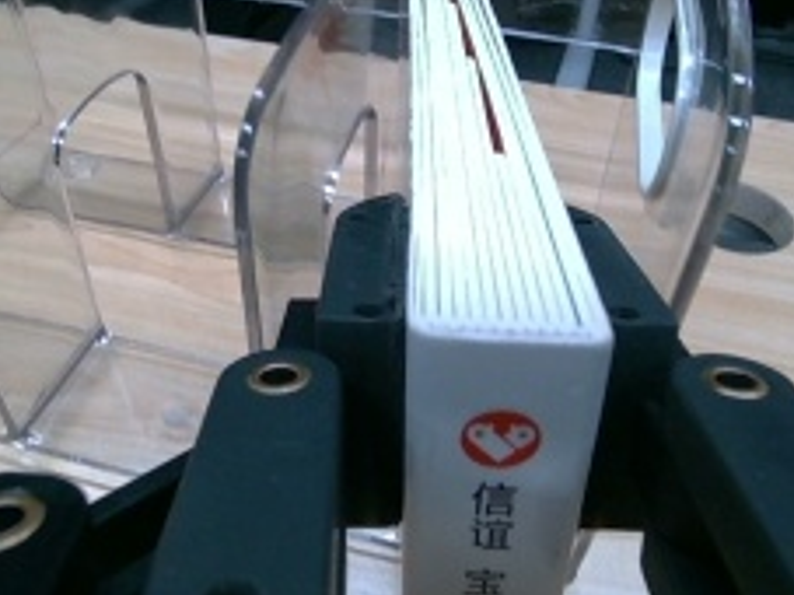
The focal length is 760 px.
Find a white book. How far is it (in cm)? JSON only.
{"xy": [501, 239], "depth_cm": 8.3}
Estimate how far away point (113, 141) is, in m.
0.345
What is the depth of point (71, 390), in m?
0.236
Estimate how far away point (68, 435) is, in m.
0.226
